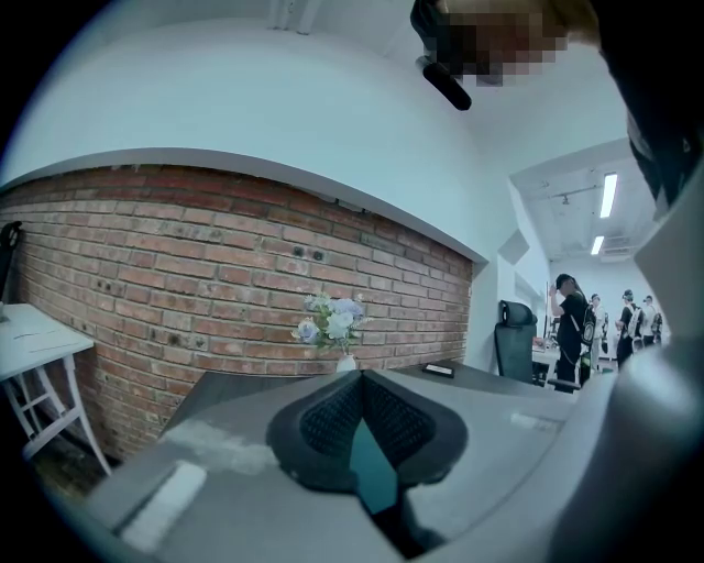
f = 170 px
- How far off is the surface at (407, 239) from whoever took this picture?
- about 30.3 inches
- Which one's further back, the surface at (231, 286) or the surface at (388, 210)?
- the surface at (388, 210)
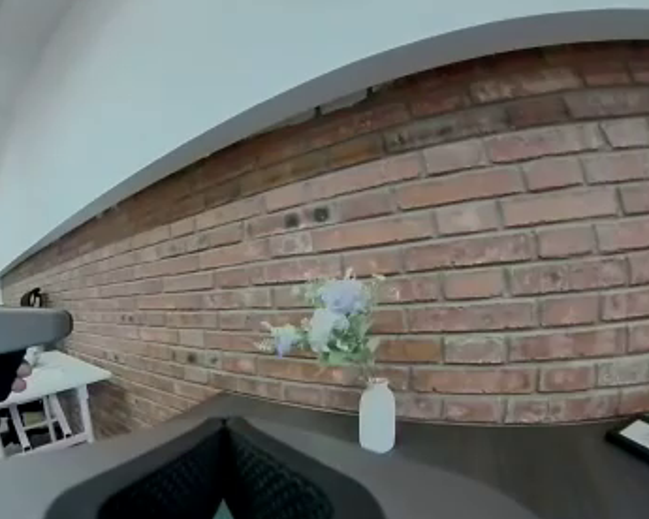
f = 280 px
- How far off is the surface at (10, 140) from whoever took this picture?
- about 59.1 inches
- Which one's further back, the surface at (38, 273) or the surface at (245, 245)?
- the surface at (38, 273)
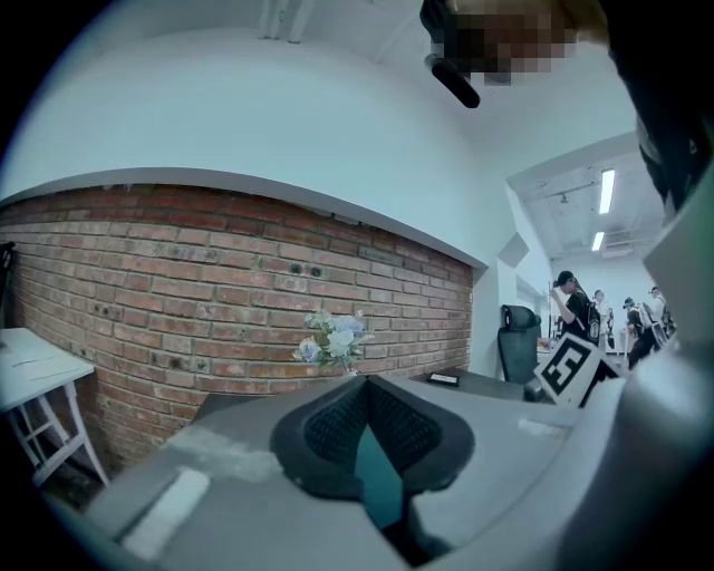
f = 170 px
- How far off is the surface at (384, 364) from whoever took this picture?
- about 26.6 inches
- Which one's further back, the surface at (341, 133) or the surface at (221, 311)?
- the surface at (341, 133)
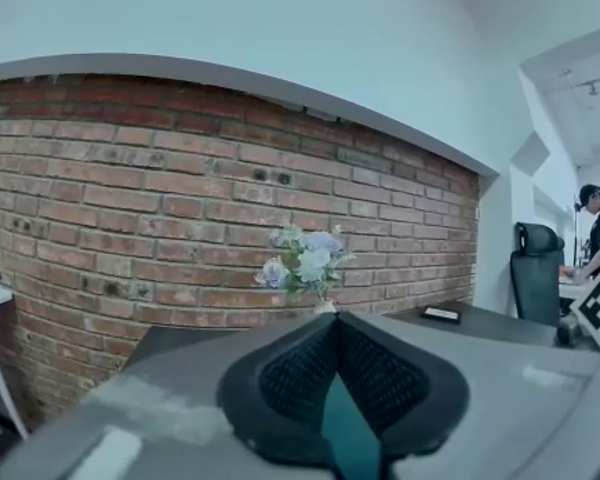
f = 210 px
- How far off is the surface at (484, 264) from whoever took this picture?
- about 33.2 inches
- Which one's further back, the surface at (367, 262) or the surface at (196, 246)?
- the surface at (367, 262)
